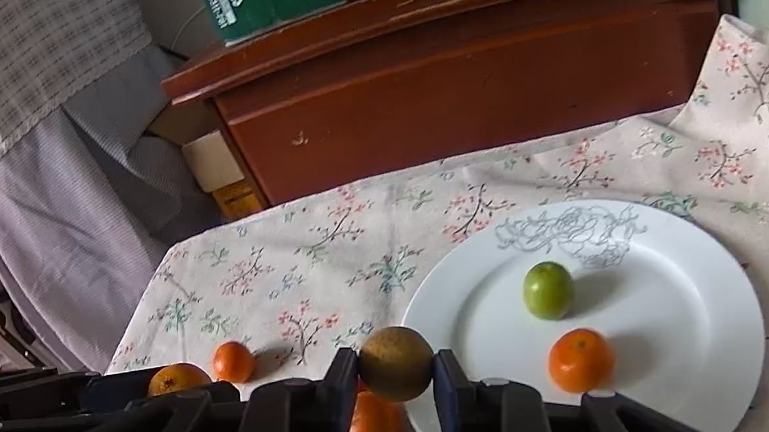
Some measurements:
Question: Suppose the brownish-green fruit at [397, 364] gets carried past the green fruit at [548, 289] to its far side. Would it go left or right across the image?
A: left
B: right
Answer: B: right

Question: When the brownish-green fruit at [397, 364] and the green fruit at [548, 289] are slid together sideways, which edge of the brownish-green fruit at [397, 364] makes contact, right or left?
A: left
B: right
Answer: B: right

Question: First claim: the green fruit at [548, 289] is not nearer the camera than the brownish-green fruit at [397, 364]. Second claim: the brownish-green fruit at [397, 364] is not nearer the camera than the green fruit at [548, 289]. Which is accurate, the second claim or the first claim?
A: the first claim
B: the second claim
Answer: A: the first claim

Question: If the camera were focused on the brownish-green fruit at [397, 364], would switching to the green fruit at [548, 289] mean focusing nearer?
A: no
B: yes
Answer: A: no

